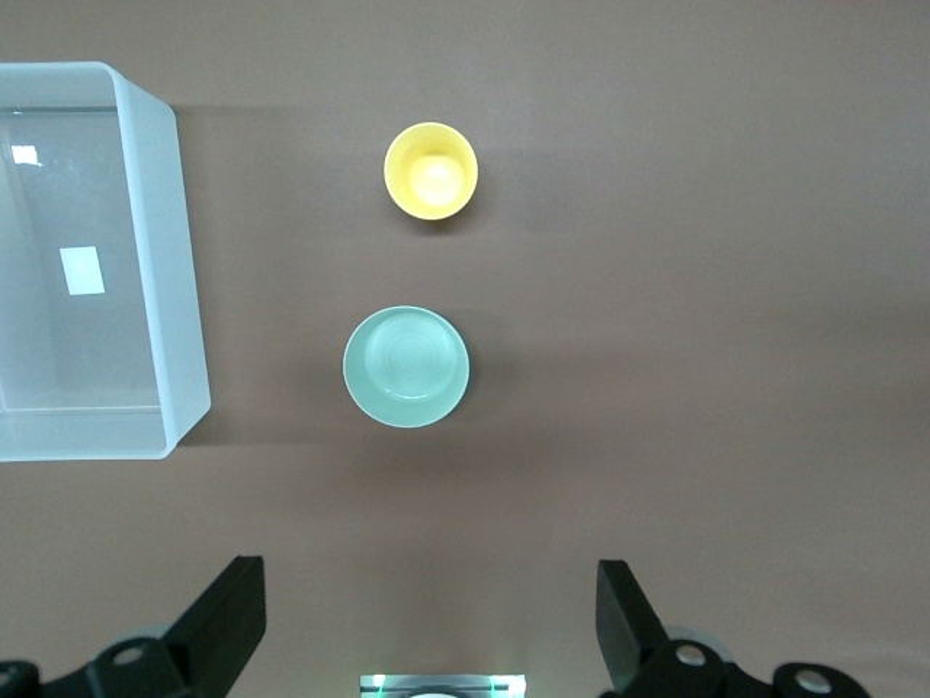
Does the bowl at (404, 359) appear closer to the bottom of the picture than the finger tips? No.
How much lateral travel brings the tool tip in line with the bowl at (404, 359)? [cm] Close to 5.8 cm to the left.
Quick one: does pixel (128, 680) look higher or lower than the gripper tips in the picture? Pixel (128, 680) is lower in the picture.
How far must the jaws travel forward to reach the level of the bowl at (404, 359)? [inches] The bowl at (404, 359) is 16.8 in ahead.
